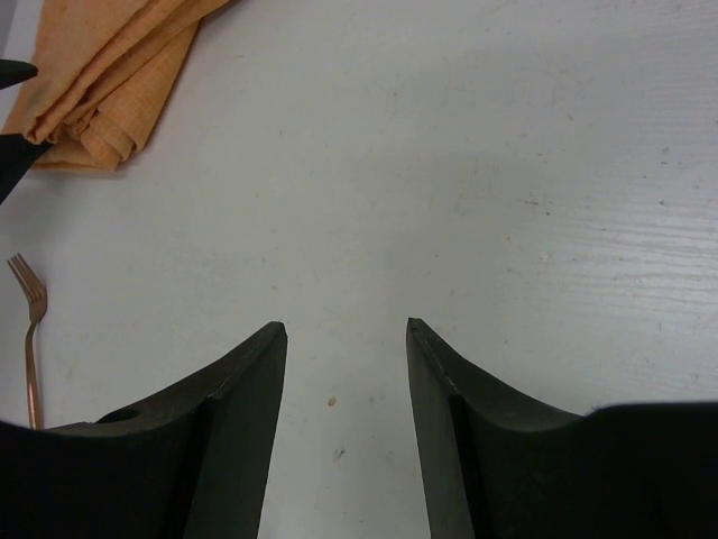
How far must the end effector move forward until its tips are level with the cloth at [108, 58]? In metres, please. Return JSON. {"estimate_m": 0.232}
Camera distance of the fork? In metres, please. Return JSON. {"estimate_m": 0.389}
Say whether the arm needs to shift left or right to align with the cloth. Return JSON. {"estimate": "left"}
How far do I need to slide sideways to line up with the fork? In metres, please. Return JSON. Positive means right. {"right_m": -0.284}
